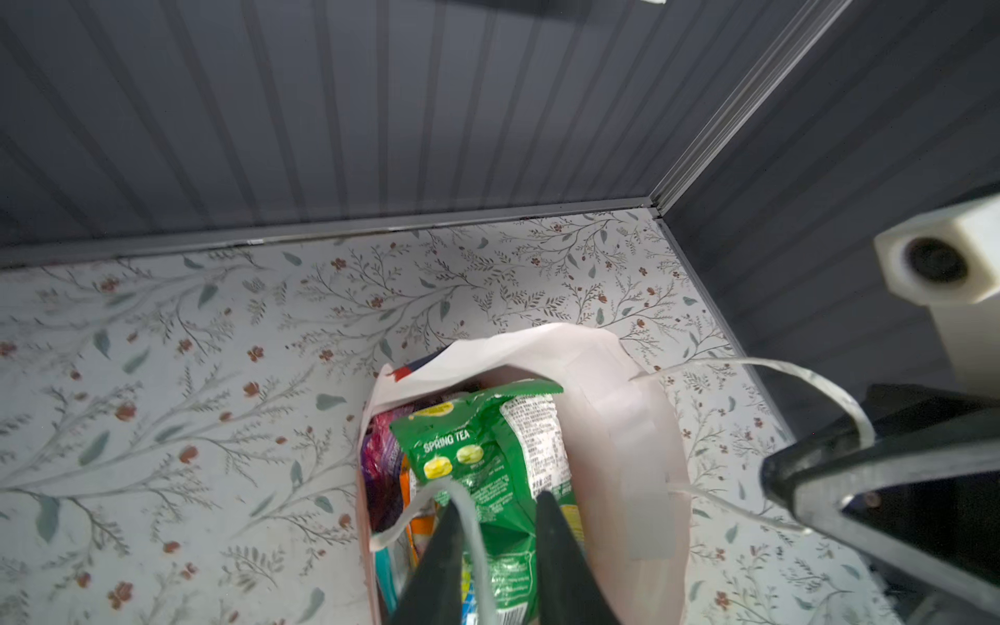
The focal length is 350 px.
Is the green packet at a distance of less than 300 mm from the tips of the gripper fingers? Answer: yes
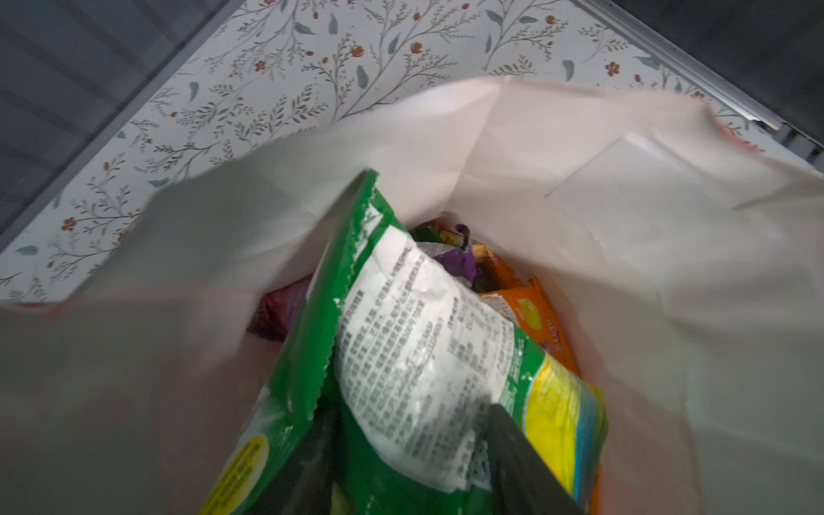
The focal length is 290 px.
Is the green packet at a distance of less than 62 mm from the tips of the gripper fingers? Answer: yes
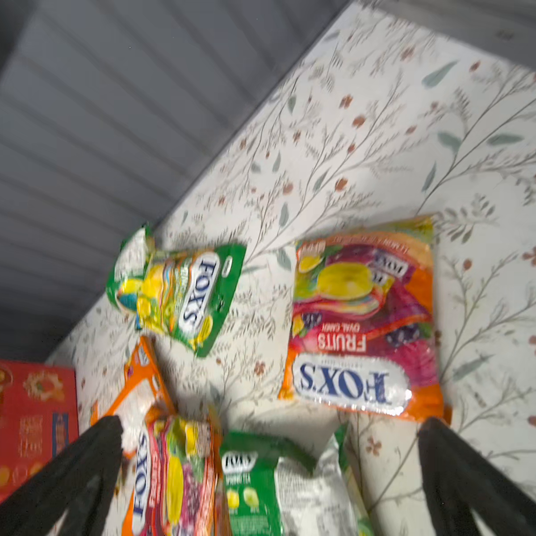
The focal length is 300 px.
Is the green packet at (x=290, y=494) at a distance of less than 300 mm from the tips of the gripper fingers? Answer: yes
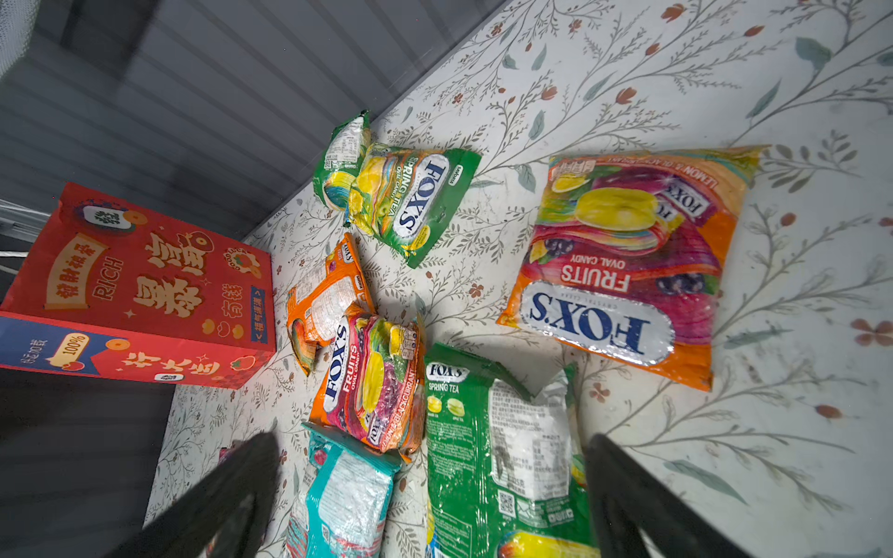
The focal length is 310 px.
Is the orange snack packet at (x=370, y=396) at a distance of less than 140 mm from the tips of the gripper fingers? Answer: no
